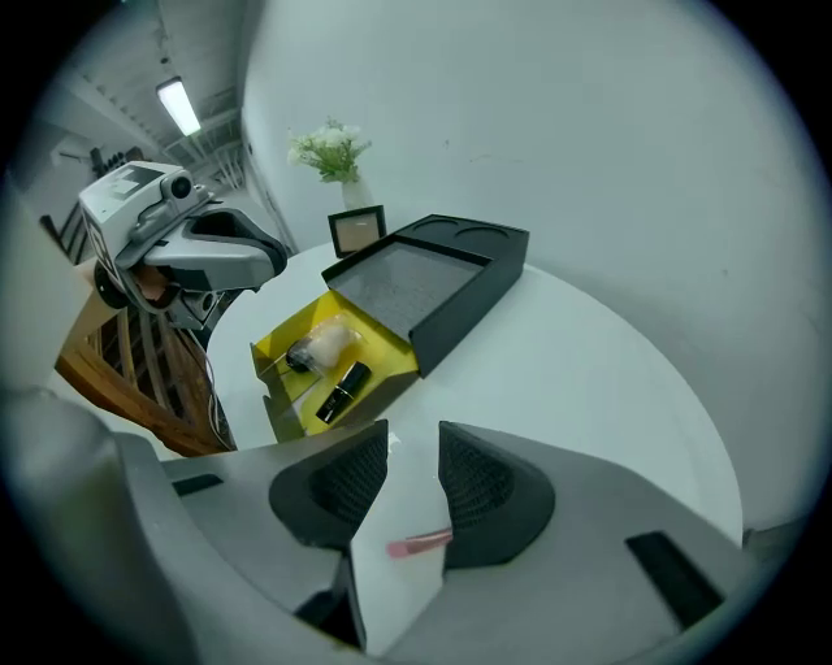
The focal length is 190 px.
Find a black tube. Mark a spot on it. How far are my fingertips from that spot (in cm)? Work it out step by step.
Where the fingertips would meet: at (404, 419), depth ≈ 10.7 cm
Black tube: at (339, 390), depth ≈ 19.6 cm
Forward = object depth − fingertip depth = 19.6 − 10.7 = 8.9 cm
Right of the fingertips ≈ -7.5 cm
Down from the fingertips ≈ 1.4 cm
Distance = √(forward² + right² + down²) = √(8.9² + (-7.5)² + 1.4²) = 11.7 cm
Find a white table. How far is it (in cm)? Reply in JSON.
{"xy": [585, 390], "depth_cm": 16.8}
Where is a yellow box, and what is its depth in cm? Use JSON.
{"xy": [376, 339], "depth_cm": 26.3}
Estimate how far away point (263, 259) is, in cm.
9.5
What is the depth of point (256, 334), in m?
0.33
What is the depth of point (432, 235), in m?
0.30
